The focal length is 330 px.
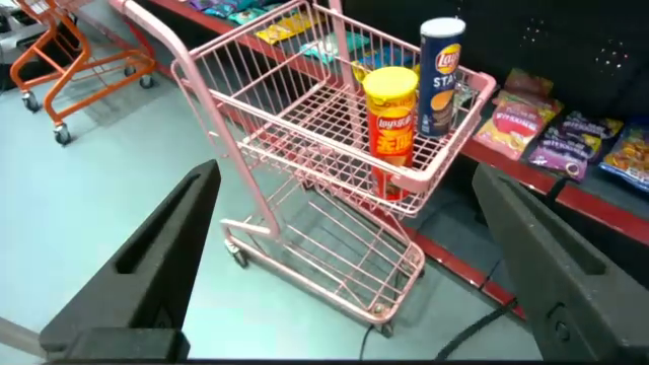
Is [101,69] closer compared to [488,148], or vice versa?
[488,148]

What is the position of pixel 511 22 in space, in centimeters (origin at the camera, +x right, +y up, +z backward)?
(48.4, 41.7, -84.9)

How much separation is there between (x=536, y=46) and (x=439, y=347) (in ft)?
2.859

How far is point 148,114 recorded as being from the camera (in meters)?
1.751

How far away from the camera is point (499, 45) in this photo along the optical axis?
901 mm

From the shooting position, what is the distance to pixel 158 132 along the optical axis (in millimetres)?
1657

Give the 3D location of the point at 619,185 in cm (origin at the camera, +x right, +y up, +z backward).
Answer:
(61.3, -0.3, -68.0)

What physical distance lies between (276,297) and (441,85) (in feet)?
2.729

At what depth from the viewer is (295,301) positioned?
106.9 centimetres

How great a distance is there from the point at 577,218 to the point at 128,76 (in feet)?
6.975

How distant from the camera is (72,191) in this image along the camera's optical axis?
1.478 metres

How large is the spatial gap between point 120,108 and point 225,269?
4.047 ft

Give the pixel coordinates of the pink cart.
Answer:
(294,106)

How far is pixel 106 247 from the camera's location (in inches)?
50.44

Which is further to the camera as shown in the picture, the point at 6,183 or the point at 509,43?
the point at 6,183

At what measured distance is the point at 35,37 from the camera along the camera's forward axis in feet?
6.523

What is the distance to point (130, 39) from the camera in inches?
85.00

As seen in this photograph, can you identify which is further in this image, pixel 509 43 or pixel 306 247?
pixel 306 247
